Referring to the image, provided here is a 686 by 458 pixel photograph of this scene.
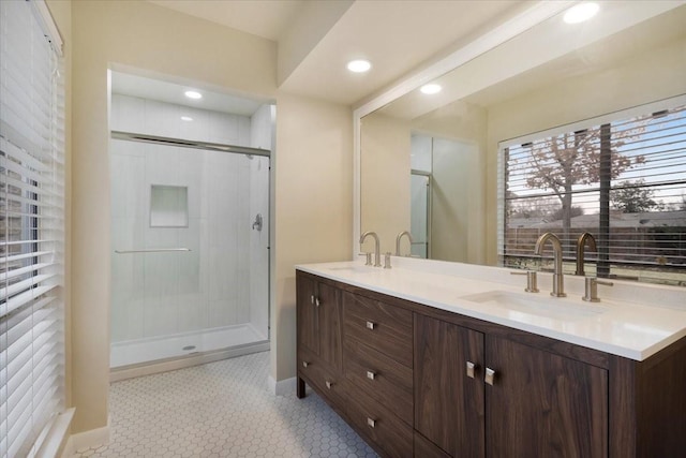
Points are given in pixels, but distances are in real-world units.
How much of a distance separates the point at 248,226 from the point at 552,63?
119 inches

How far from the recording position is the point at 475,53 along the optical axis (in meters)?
1.65

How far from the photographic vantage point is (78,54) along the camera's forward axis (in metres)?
1.71

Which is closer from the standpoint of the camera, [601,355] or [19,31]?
[601,355]

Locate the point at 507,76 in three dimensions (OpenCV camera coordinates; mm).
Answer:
(785, -726, 1556)

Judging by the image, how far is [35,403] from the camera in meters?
1.27

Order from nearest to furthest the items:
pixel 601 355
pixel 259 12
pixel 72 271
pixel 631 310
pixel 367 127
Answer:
pixel 601 355 → pixel 631 310 → pixel 72 271 → pixel 259 12 → pixel 367 127

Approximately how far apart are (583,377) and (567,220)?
0.74 m

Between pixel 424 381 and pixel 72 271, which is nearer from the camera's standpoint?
pixel 424 381

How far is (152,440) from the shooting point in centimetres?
177

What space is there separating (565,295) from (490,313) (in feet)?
1.46

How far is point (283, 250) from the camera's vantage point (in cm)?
231

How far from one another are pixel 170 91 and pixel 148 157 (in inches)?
25.9

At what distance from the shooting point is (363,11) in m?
1.48

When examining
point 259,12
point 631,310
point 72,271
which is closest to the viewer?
point 631,310

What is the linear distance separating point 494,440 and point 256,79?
233cm

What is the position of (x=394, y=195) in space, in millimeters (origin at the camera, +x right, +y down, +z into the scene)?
(361, -231, 2264)

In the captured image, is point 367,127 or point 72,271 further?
point 367,127

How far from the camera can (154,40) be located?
75.9 inches

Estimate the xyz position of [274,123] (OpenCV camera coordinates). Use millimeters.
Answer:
(-482, -744, 2309)

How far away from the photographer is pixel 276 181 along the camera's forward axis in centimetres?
229

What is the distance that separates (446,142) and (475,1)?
2.20 feet

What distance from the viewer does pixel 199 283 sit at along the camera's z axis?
11.2 feet
